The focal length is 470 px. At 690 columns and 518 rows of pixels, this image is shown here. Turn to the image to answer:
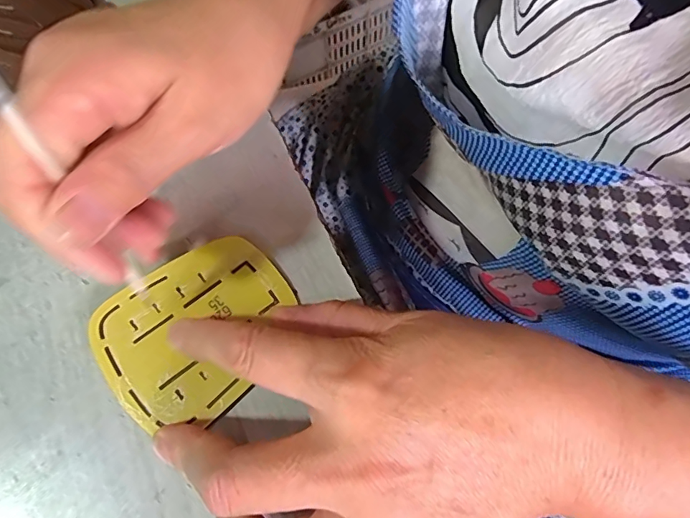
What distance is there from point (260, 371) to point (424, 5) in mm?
164

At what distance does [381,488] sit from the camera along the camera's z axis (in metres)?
0.143

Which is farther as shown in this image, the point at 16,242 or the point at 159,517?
the point at 16,242

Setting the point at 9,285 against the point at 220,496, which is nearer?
the point at 220,496

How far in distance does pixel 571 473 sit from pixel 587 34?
5.54 inches

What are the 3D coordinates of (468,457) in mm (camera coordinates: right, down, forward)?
(39, 63, 148)

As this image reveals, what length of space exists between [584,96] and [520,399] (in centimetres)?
9.9

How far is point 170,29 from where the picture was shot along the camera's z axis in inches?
5.94

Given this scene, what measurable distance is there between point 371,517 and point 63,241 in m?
0.128

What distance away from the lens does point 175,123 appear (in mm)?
158

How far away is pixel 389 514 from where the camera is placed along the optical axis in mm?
145

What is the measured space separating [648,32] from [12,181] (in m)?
0.199

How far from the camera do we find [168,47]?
0.493 feet

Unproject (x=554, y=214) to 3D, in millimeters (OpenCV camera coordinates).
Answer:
(87, -19, 195)

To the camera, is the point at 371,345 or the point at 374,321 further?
the point at 374,321

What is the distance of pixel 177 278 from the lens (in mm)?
213

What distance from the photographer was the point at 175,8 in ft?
0.507

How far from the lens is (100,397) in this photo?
0.199 m

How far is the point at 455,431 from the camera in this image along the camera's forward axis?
147 mm

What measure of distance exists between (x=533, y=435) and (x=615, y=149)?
3.98 inches

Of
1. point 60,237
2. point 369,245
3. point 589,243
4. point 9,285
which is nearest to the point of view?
point 60,237

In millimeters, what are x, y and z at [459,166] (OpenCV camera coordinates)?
(64, -52, 261)

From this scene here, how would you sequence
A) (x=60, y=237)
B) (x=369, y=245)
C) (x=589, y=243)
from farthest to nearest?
(x=369, y=245), (x=589, y=243), (x=60, y=237)
